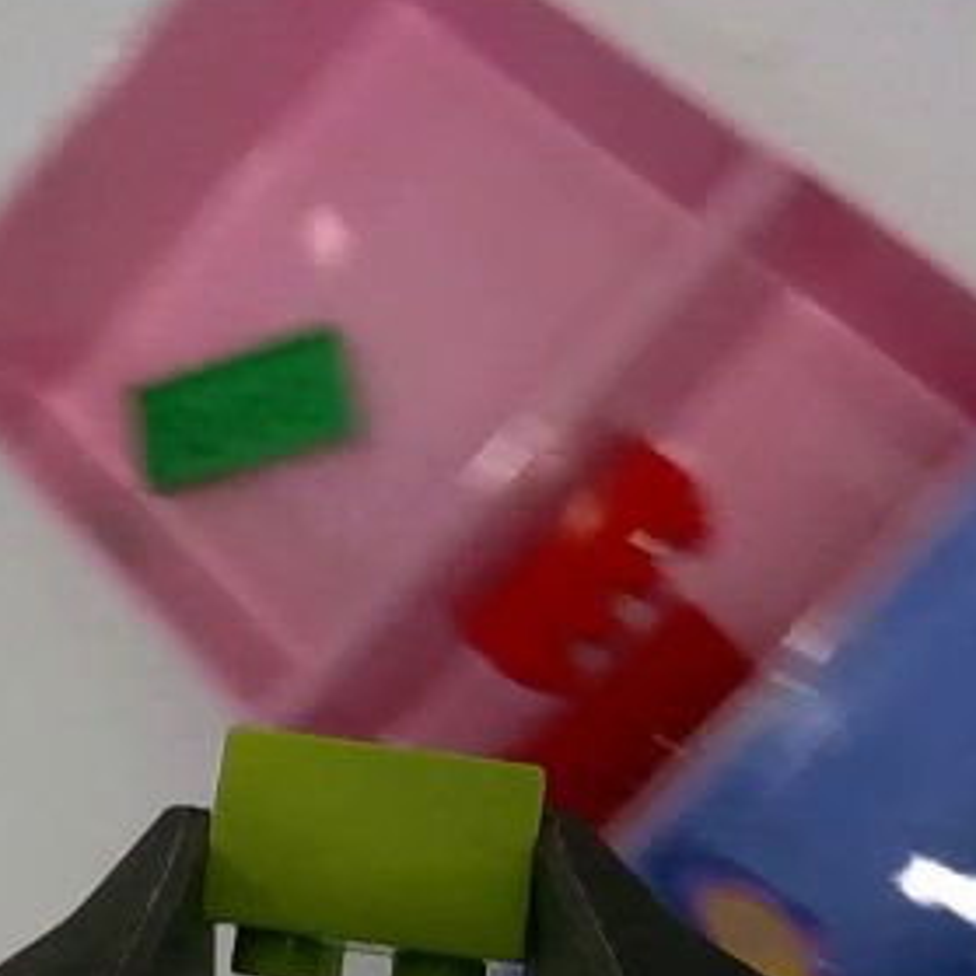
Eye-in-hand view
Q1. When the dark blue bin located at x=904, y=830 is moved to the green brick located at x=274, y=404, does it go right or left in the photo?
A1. Left

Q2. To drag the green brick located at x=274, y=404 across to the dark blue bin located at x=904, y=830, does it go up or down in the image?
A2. Down

